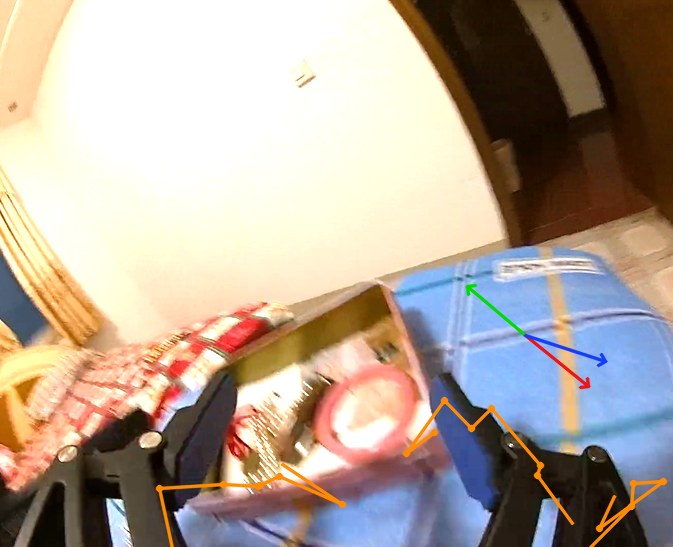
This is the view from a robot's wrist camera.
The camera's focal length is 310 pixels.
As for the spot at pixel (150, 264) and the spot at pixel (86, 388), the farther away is the spot at pixel (150, 264).
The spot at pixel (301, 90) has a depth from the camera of 1.05 m.
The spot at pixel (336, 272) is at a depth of 1.49 m.
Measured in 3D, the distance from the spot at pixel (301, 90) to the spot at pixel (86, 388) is 1.50 m.
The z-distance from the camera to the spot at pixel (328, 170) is 1.22 m.
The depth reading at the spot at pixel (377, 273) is 1.43 m.
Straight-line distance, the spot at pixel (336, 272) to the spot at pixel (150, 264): 1.26 m.
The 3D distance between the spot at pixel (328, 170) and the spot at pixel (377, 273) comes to 0.52 m.
